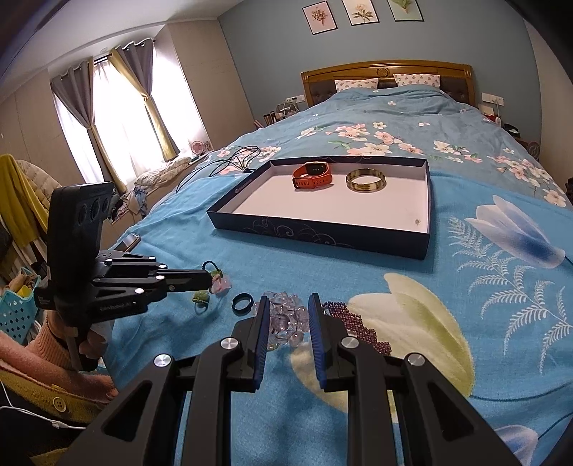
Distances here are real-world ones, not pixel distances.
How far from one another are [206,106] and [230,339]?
2793 millimetres

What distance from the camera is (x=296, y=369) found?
5.67 inches

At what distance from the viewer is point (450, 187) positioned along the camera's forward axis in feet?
0.799

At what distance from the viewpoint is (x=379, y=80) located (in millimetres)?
1476

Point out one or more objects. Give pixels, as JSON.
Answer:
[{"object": "dark red bead bracelet", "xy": [355, 324]}, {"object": "clear crystal bracelet", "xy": [287, 317]}]

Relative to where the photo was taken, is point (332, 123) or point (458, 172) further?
point (332, 123)

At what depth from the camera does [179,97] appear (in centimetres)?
193.7

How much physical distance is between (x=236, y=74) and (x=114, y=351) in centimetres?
321.1

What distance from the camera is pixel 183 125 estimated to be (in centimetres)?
218.8

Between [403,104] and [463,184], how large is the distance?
1.487m

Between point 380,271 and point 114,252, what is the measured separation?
280mm

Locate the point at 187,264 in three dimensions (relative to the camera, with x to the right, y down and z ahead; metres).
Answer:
(-0.138, 0.022, 0.281)

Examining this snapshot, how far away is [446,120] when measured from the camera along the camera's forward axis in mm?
794

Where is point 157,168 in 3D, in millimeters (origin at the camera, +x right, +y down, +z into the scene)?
(-1481, -902, 2057)

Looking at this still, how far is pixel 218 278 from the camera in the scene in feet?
0.770

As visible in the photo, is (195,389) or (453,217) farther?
(453,217)

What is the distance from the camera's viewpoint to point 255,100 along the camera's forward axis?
8.095ft

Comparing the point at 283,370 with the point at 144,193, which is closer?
the point at 283,370
